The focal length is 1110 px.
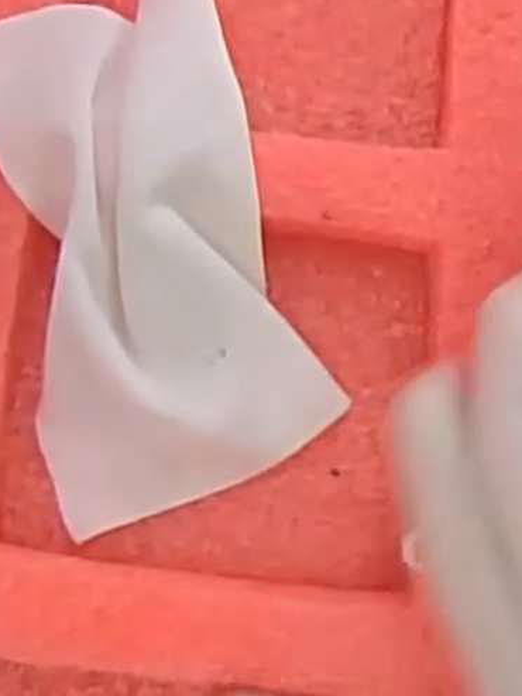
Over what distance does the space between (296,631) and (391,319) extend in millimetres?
51

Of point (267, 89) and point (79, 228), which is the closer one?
point (79, 228)

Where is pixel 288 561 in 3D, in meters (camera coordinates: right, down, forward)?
(0.004, 0.033, 0.174)

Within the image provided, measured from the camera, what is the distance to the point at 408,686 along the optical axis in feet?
0.525

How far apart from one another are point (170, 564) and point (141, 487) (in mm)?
12

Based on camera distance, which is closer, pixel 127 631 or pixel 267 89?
pixel 127 631

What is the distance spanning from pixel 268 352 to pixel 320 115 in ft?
0.143

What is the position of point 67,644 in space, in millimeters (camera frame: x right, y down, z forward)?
(-28, 42, 160)

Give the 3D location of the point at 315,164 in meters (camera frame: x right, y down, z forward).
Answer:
(0.009, -0.029, 0.175)

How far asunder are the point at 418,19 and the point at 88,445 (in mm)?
92

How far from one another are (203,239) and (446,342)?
0.132ft

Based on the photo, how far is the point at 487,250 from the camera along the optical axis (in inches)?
6.81

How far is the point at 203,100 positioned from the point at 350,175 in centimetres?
2.6

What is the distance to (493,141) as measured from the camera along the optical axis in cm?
17.6

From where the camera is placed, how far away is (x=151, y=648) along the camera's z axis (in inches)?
6.33

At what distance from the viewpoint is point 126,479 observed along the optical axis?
0.571ft

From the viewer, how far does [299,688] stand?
0.531 ft

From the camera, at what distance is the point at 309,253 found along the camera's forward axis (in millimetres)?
183

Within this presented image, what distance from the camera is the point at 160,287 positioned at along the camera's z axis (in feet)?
0.550

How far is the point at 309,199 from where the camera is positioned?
6.82 inches
